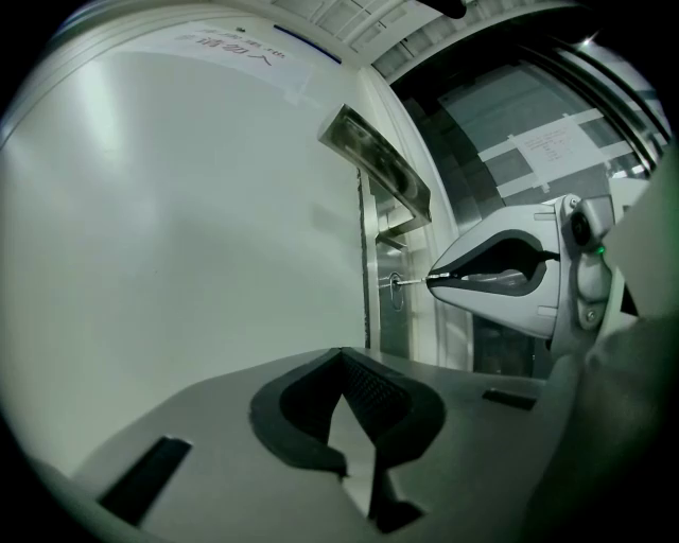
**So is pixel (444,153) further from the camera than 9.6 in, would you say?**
yes

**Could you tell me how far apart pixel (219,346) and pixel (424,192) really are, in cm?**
17.9 cm

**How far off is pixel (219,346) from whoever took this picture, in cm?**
6.8 cm

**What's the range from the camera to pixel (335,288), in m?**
0.127 m

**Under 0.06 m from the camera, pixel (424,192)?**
no

